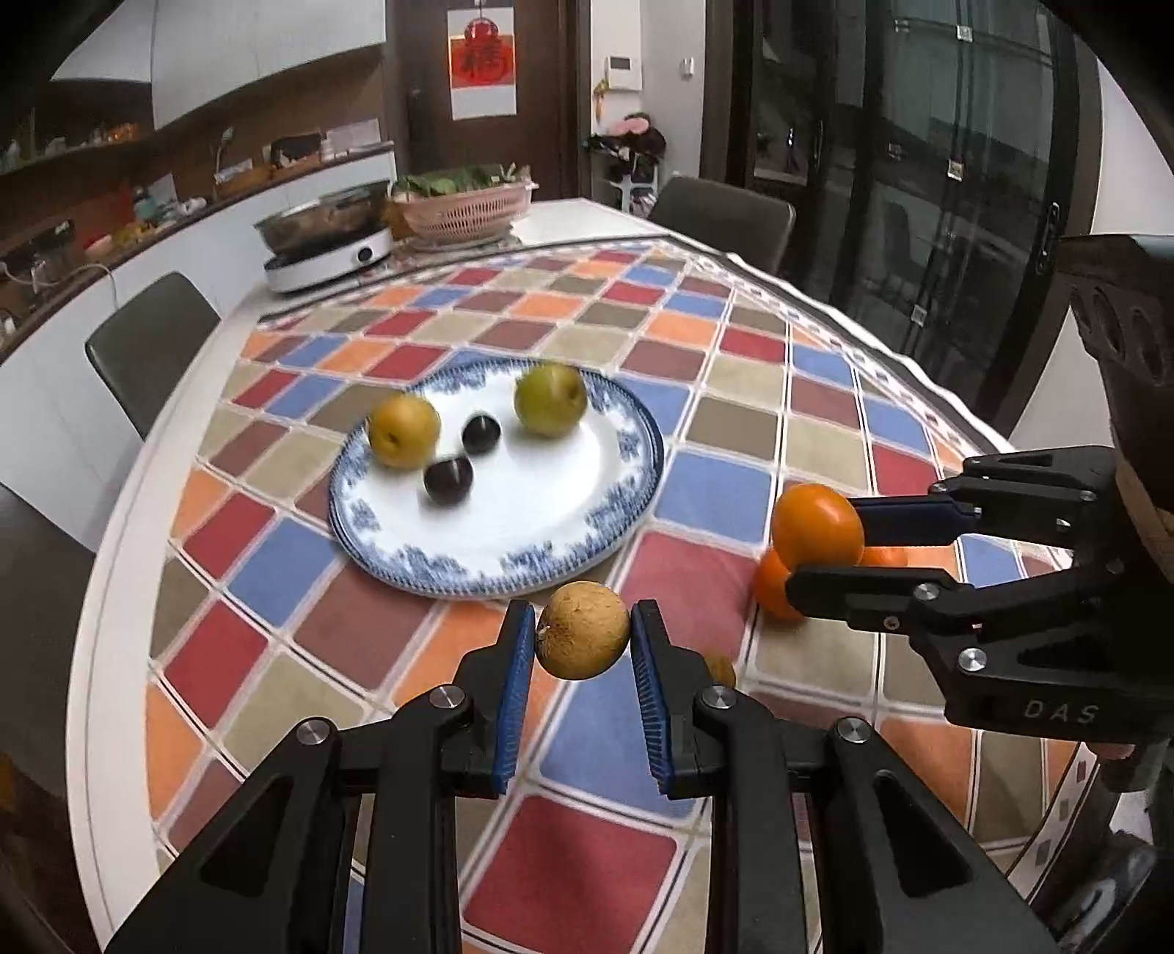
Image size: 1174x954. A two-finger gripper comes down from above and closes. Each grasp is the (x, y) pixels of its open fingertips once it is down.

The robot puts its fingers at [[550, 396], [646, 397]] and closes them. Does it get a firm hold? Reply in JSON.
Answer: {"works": false, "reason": "finger_hits_object"}

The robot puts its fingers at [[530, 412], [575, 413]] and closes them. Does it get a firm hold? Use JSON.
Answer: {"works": false, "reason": "too_narrow"}

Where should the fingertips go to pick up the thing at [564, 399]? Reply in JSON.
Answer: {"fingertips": [[506, 412], [599, 415]]}

